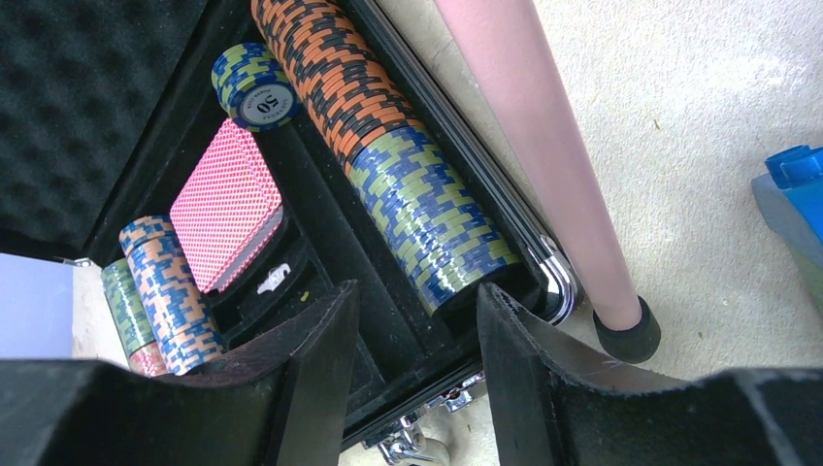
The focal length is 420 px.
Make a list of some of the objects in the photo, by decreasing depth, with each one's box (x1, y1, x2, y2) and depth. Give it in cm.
1. red playing card deck: [170, 119, 282, 292], 24.5 cm
2. green blue poker chip: [212, 43, 301, 132], 20.9 cm
3. pink pole: [436, 0, 642, 332], 6.5 cm

